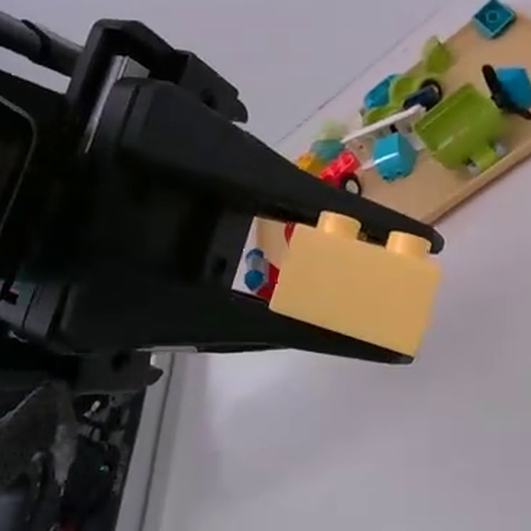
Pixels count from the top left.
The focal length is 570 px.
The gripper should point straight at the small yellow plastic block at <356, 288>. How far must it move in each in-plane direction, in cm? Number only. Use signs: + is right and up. 0.3, 0.3
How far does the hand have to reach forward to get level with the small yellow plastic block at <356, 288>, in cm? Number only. 2.9
